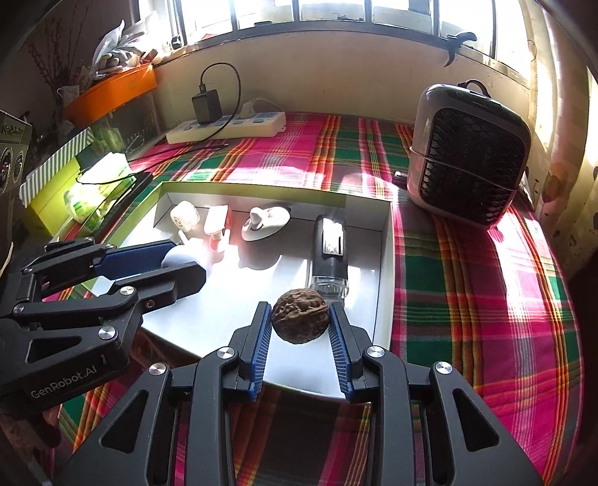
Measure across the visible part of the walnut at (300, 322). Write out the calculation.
Actual size ≈ 2.8 cm
Edge pixels: (296, 289), (303, 343)
Size in pixels = √((303 - 296)² + (343 - 289)²) = 54 px
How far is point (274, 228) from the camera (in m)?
0.179
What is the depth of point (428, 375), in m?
0.065
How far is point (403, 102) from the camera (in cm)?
36.4
